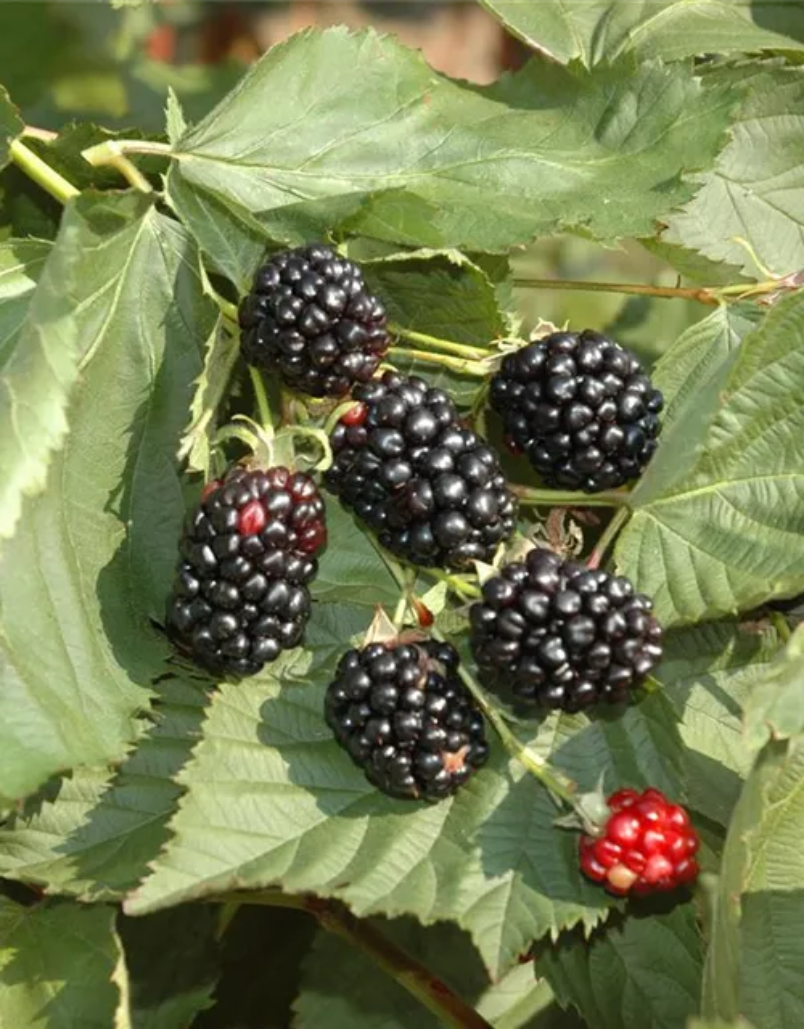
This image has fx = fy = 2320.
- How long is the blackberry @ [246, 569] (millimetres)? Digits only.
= 27
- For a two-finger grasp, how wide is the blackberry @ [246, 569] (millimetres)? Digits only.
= 17
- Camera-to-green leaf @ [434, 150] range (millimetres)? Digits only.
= 320
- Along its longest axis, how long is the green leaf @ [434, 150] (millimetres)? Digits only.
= 75
